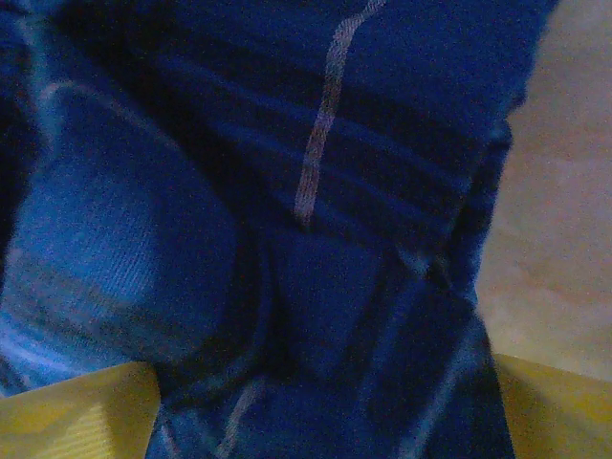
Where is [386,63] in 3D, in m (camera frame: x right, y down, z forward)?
(0.017, -0.037, 0.082)

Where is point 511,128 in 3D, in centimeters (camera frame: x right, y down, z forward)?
(4.7, -2.3, 8.5)

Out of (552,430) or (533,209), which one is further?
(533,209)

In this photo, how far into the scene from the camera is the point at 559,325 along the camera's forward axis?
0.301 feet

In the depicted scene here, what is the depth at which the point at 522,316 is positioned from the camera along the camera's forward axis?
0.314 feet

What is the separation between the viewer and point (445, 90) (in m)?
0.08

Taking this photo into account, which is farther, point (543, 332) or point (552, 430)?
point (543, 332)

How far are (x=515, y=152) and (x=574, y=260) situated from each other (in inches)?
1.13

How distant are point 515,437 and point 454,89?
73 millimetres

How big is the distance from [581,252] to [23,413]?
4.79 inches

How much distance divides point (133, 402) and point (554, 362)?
0.10 metres

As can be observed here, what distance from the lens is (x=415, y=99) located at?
3.21 inches

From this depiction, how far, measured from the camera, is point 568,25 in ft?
0.25

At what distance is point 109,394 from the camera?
0.07m

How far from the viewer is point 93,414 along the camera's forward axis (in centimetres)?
6.8

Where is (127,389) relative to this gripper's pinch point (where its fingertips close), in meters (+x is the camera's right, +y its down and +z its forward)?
(-0.041, -0.002, -0.013)

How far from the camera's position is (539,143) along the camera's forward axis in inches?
3.29

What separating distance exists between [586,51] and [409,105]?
0.119 feet

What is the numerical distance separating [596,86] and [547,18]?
1.7 cm

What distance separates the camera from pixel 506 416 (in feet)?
0.26

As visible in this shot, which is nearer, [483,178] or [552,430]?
[552,430]

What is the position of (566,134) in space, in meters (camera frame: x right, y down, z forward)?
(0.056, -0.021, 0.081)

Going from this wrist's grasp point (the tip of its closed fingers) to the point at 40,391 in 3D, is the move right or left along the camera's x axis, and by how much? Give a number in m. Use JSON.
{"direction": "left", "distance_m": 0.055}

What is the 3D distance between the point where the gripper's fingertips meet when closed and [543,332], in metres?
0.06
